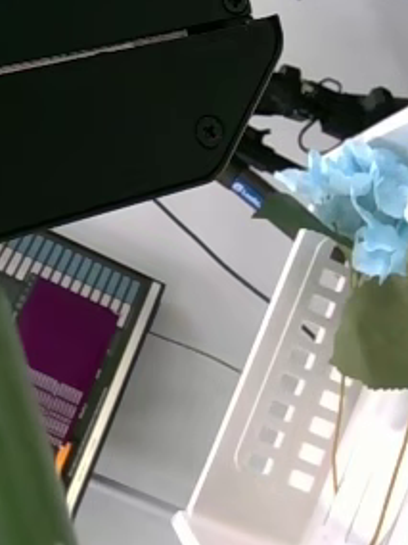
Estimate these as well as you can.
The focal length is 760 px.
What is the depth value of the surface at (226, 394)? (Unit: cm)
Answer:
In camera coordinates, the surface at (226, 394) has a depth of 225 cm.
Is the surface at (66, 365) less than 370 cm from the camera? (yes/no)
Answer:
Yes
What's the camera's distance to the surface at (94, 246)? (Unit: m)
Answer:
The surface at (94, 246) sits 2.17 m from the camera.
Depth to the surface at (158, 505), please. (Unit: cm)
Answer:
From where the picture was taken, the surface at (158, 505) is about 219 cm away.
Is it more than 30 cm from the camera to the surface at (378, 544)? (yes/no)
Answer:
Yes
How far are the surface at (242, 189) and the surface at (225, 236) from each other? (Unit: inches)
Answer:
The estimated distance from the surface at (225, 236) to the surface at (242, 189) is 46 in.
